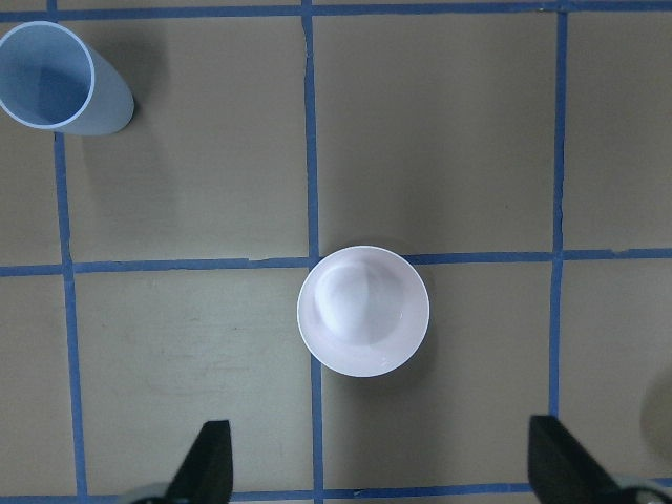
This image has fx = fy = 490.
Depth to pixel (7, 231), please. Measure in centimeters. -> 47.5cm
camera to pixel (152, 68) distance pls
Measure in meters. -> 0.467m
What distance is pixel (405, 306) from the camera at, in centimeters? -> 47.0cm
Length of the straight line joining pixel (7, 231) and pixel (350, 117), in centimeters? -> 35.3cm
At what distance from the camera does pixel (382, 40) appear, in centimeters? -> 46.5cm
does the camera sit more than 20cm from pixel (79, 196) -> Yes
